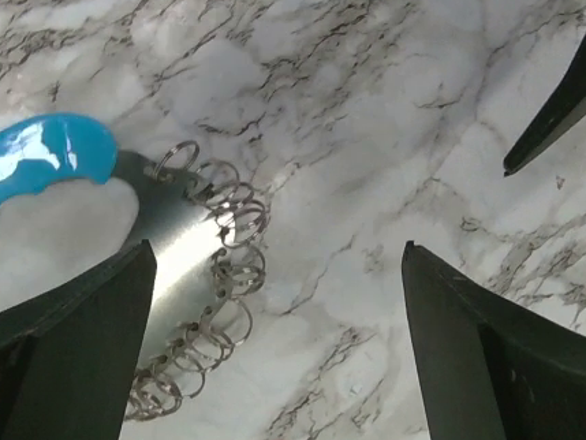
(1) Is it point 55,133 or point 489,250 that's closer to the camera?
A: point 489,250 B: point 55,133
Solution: B
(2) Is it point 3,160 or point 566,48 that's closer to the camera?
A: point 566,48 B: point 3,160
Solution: B
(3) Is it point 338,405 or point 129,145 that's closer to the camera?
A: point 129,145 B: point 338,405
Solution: A
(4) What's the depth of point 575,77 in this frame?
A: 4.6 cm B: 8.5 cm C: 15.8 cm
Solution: C
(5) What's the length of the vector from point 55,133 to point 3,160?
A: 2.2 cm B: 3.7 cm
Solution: A
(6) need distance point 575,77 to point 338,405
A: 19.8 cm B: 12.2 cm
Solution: A
